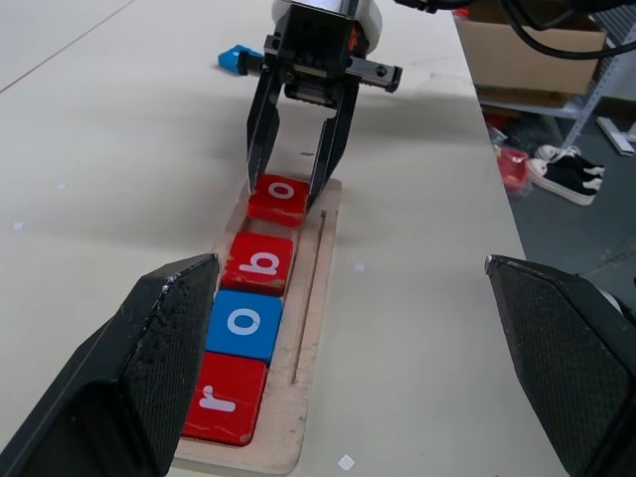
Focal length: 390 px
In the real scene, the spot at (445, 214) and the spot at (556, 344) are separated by 165 mm, point to point.
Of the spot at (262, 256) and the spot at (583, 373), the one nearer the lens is the spot at (583, 373).
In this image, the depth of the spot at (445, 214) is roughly 231 mm.
